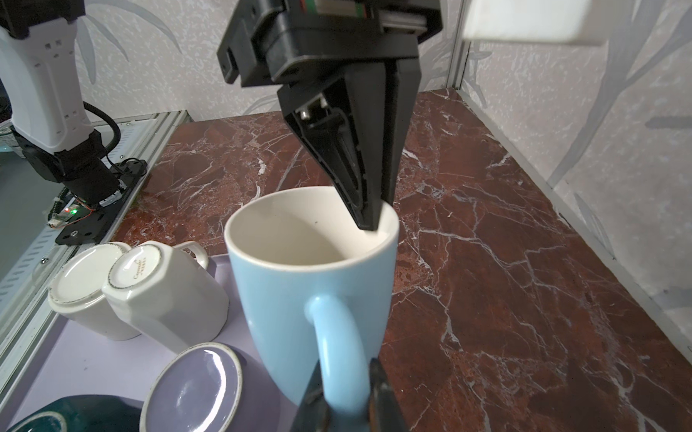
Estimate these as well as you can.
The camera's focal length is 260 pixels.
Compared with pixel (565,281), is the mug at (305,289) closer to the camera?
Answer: yes
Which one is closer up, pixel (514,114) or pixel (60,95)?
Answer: pixel (60,95)
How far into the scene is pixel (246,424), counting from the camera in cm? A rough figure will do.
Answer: 19
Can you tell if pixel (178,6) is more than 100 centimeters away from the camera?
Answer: no
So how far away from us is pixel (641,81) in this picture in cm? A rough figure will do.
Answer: 31
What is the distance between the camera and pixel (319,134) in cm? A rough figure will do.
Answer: 15
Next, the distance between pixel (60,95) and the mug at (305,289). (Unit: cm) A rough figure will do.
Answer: 44
